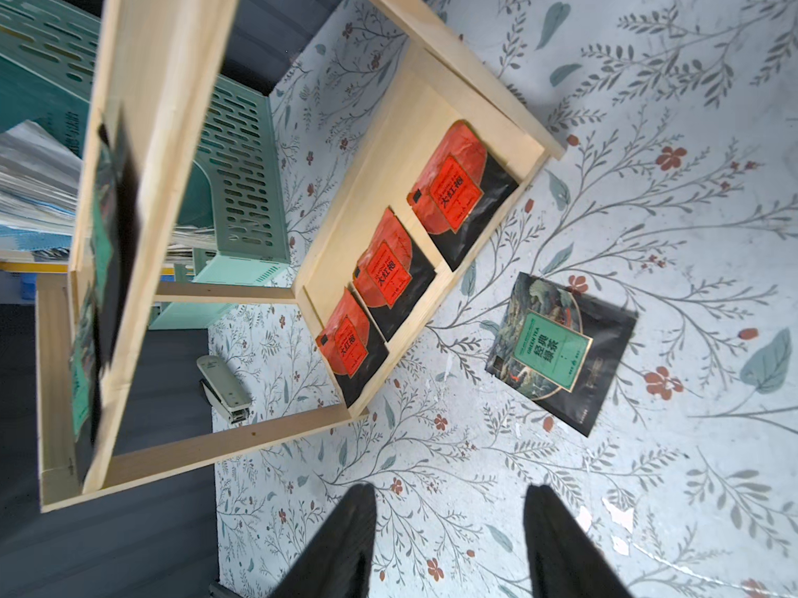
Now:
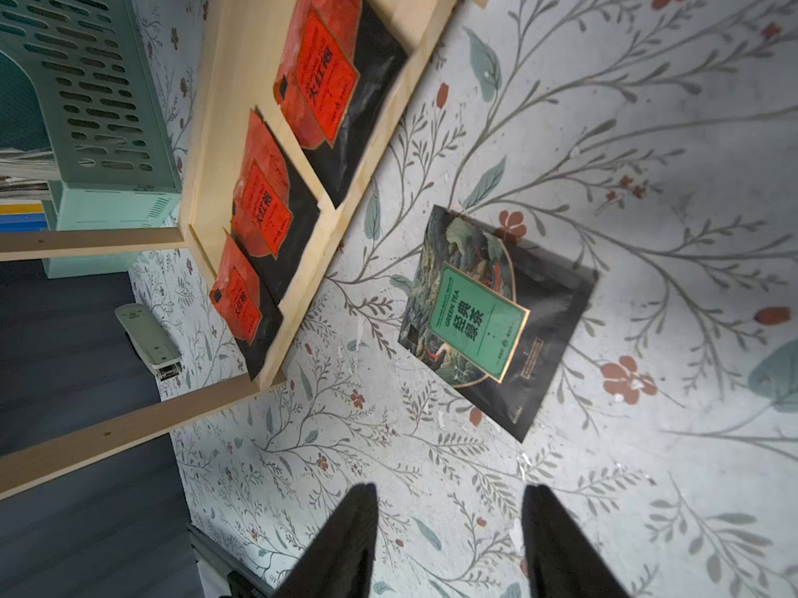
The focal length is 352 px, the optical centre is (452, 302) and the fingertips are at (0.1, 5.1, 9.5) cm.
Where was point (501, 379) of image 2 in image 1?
[571, 389]
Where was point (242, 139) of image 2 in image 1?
[373, 226]
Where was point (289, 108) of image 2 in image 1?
[420, 208]
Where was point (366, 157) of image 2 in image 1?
[478, 240]
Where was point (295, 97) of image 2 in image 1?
[427, 202]
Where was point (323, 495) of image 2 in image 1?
[393, 519]
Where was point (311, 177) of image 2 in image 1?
[432, 251]
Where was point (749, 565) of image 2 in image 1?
[759, 509]
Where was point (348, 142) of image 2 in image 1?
[468, 230]
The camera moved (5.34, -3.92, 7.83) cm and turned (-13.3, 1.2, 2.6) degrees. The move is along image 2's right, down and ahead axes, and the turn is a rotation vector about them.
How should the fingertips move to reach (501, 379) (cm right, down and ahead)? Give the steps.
In image 1: (571, 389)
Lens distortion: small
Corrected for the turn = (571, 389) rotated by (13.3, -1.2, -2.6) degrees = (562, 300)
Parallax in y = 300 - 379 = -79 px
Pixels from centre = 300 - 302 = -2 px
Depth = (focal length · move down - pixels from centre · move ahead) / parallax = (352 · (-3.92) - (-2) · 7.83) / (-79) = (-1379.84 - (-15.66)) / (-79) = -1364.18 / (-79) = 17.3 cm
Right of the camera ≈ 2.4 cm
Down from the camera ≈ 3.5 cm
Offset = (right, down, depth) - fingertips = (2.4, 3.5, 17.3) - (0.1, 5.1, 9.5) = (2.3, -1.6, 7.8) cm
Between the fingers? no
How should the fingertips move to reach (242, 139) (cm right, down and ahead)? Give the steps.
In image 1: (373, 226)
Lens distortion: small
Corrected for the turn = (373, 226) rotated by (13.3, -1.2, -2.6) degrees = (353, 138)
Parallax in x = 353 - 242 = 111 px
Pixels from centre = 353 - 452 = -99 px
Depth = (focal length · move right - pixels from centre · move ahead) / parallax = (352 · 5.34 - (-99) · 7.83) / 111 = (1879.68 - (-775.17)) / 111 = 2654.85 / 111 = 23.9 cm
Right of the camera ≈ -14.3 cm
Down from the camera ≈ -10.4 cm
Offset = (right, down, depth) - fingertips = (-14.3, -10.4, 23.9) - (0.1, 5.1, 9.5) = (-14.4, -15.5, 14.4) cm
Between the fingers? no
